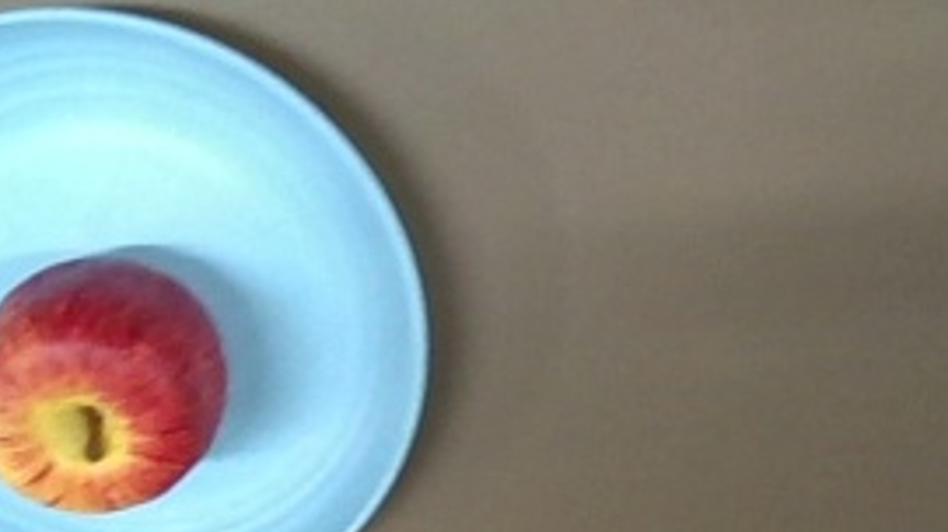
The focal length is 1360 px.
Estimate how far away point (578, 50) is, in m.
0.42
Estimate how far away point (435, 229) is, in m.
0.43
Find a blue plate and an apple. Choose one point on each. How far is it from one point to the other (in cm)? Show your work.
Blue plate: at (22, 141), depth ≈ 40.9 cm
Apple: at (99, 365), depth ≈ 37.2 cm
Offset in the image plane ≈ 7.7 cm
Depth offset = 40.9 - 37.2 = 3.7 cm
Distance = √(offset in the image plane² + depth offset²) = √(7.7² + 3.7²) = 8.5 cm
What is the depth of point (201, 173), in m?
0.42
